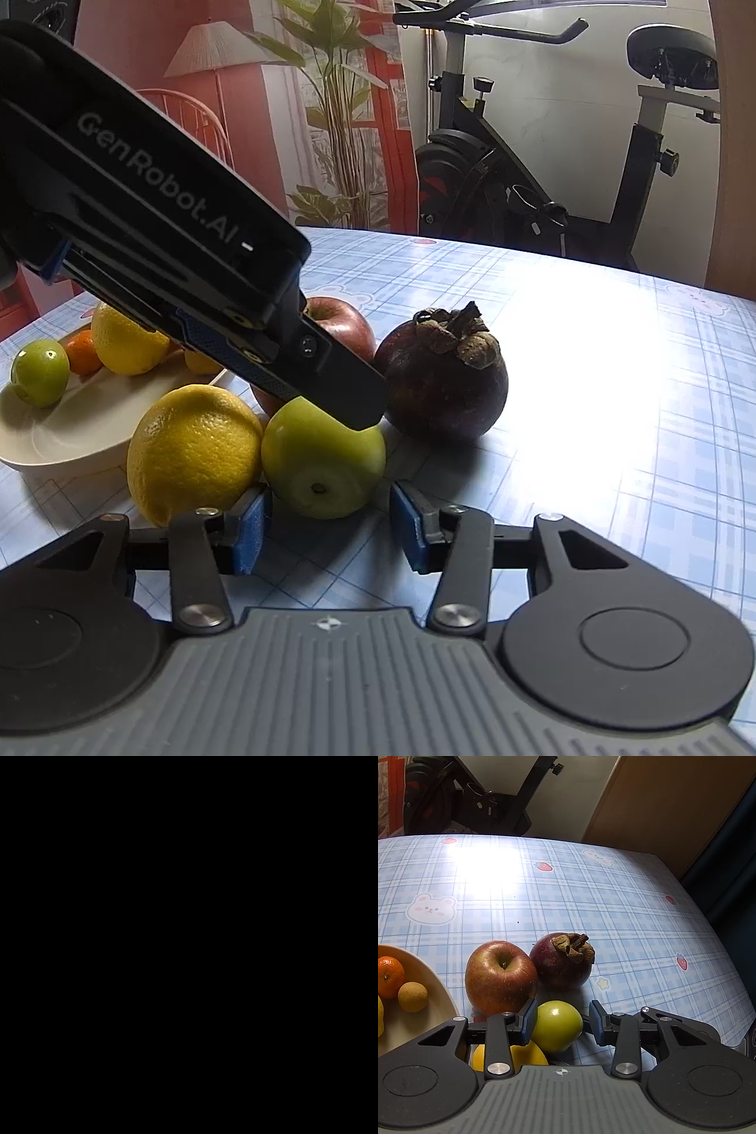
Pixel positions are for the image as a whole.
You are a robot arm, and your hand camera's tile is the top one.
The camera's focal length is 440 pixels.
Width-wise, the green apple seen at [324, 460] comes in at 0.04m.
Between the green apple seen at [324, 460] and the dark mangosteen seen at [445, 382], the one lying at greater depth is the dark mangosteen.
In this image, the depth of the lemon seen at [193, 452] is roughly 0.15m.
